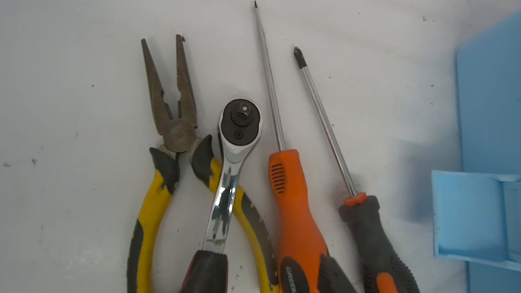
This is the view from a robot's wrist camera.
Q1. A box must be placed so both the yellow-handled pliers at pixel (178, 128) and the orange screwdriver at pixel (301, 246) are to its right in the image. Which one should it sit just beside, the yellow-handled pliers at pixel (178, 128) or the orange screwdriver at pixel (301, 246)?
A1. the yellow-handled pliers

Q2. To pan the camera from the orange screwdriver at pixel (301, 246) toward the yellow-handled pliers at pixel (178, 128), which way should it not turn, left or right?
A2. right

